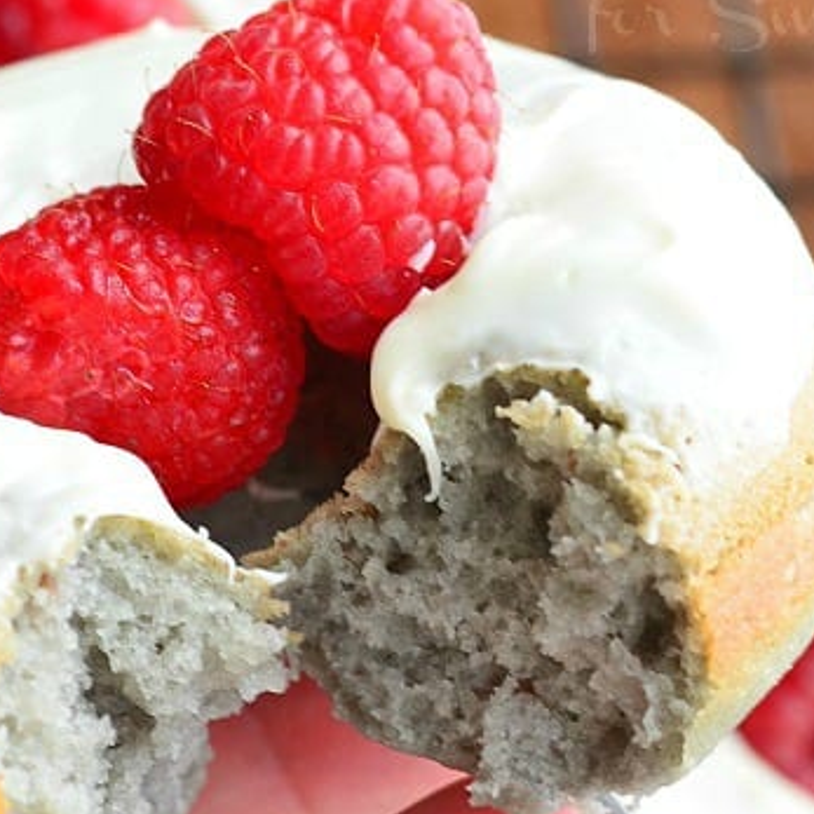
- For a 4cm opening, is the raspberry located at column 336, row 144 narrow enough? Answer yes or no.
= Yes
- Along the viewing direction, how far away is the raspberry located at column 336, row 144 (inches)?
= 10.1
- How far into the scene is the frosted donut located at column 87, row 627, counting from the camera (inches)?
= 10.2
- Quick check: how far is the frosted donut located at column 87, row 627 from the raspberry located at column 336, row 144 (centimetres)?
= 3.4
